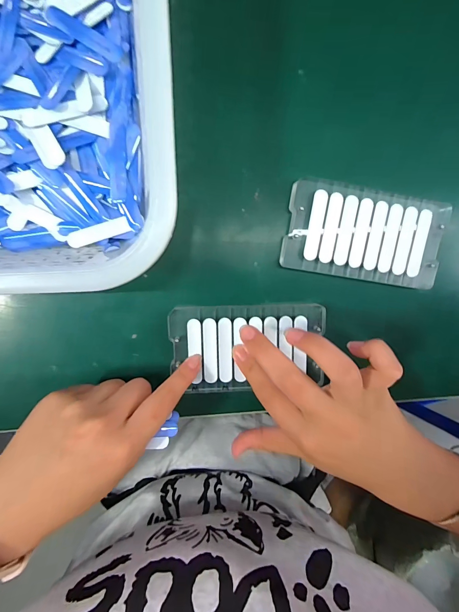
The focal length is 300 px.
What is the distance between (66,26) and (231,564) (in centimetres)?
36.4

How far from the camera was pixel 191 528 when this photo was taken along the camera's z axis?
23.7 cm

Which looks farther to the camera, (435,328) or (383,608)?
(435,328)

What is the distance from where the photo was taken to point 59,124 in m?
0.193

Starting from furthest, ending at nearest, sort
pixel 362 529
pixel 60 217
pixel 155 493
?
pixel 362 529 → pixel 155 493 → pixel 60 217

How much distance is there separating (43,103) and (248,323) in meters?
0.197

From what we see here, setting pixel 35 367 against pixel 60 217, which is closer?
pixel 60 217

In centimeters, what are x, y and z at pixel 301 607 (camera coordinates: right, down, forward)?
(4.4, 18.3, 18.5)

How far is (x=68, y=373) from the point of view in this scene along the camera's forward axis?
248mm

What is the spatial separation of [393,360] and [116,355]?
0.204 m

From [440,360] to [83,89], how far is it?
1.124 feet

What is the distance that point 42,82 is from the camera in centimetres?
19.0

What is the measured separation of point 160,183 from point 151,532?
25.6cm

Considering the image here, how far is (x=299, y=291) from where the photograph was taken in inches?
9.86

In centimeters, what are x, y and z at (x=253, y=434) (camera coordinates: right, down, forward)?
(1.8, 10.0, 23.5)

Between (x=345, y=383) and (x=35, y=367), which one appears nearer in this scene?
(x=345, y=383)

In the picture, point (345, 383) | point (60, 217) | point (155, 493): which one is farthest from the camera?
point (155, 493)

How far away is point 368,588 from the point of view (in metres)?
0.201

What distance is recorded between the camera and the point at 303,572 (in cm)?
20.9

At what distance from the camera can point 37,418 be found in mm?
194

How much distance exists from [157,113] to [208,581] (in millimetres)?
277

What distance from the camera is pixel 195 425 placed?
34.3cm

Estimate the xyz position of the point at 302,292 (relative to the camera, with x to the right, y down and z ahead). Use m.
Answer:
(0.060, -0.011, 0.251)
